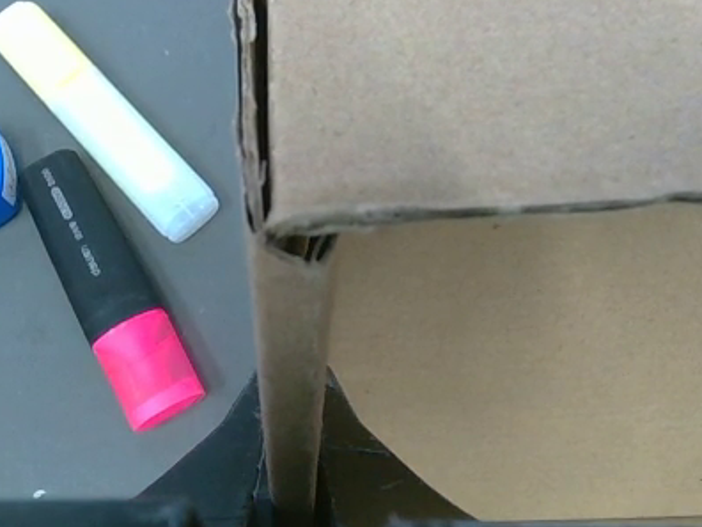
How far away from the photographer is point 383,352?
172 mm

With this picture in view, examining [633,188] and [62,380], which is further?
[62,380]

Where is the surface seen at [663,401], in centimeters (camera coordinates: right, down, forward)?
(8.3, 3.7, 18.9)

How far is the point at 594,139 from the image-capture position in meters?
0.068

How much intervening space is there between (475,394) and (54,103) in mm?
184

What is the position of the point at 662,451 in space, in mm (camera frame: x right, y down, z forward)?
(87, 53, 199)

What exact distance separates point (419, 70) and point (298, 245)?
2.2 cm

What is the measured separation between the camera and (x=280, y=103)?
6.9 centimetres

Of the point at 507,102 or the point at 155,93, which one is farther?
the point at 155,93

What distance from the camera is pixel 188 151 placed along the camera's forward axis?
0.256 metres

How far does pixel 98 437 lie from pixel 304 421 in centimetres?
17.2

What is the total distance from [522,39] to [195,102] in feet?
0.681

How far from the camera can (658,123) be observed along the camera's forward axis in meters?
0.069

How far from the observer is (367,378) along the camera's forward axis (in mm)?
175

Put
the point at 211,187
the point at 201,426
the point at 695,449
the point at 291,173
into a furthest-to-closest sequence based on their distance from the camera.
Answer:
the point at 211,187 → the point at 201,426 → the point at 695,449 → the point at 291,173

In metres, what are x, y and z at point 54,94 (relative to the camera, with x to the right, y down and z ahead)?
(-0.110, -0.062, 0.249)

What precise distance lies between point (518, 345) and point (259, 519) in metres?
0.113

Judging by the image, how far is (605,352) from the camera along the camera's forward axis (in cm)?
17.8

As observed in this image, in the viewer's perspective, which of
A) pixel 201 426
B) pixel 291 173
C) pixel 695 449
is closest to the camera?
pixel 291 173

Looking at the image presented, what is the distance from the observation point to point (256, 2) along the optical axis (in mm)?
79

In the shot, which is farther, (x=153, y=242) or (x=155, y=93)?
(x=155, y=93)

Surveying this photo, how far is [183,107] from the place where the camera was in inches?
10.31
